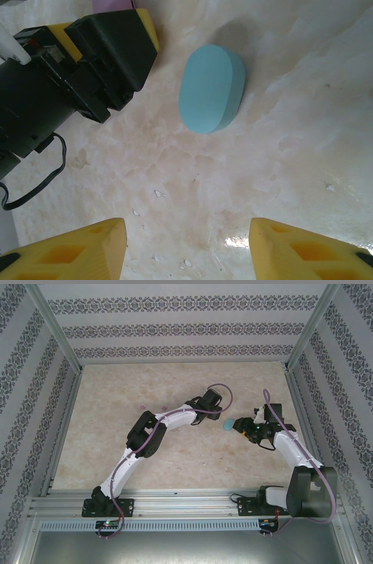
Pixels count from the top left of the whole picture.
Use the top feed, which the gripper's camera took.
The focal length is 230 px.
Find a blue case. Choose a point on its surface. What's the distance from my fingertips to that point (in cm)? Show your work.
Where the fingertips would meet: pixel (188, 229), depth ≈ 9.3 cm
Blue case: pixel (210, 87), depth ≈ 14.9 cm
Ahead = object depth - fingertip depth = 14.9 - 9.3 = 5.6 cm
Right of the fingertips ≈ 1.5 cm
Down from the fingertips ≈ -7.1 cm
Straight-line distance = sqrt(ahead^2 + right^2 + down^2) = sqrt(5.6^2 + 1.5^2 + (-7.1)^2) = 9.2 cm
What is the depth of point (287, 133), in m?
0.147
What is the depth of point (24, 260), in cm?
6.1
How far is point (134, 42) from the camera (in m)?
0.170
